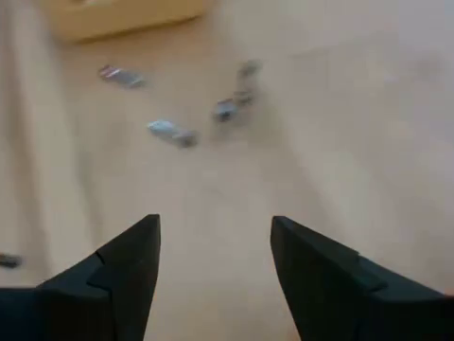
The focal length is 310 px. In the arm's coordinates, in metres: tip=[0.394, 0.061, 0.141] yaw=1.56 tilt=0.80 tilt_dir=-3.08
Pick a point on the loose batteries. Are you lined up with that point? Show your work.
Loose batteries: pixel (171, 133)
Spot straight below the gripper: (217, 273)
Offset right in the picture ≈ -0.037 m
Offset up in the picture ≈ 0.125 m
Picture right, in the arm's axes = (cos(yaw), sin(yaw)) = (cos(1.56), sin(1.56)) = (0.011, 1.000)
Picture up, in the arm's axes = (-sin(yaw), cos(yaw)) = (-1.000, 0.011)
Move = offset right * picture right + offset up * picture up = -0.037 * (0.011, 1.000) + 0.125 * (-1.000, 0.011) = (-0.125, -0.036) m
Target = tip + move = (0.394, 0.061) + (-0.125, -0.036) = (0.269, 0.025) m
Distance to move = sqrt((-0.125)^2 + (-0.036)^2) = 0.130 m
Lined up (within 0.02 m)? 0.130 >= 0.02, so no
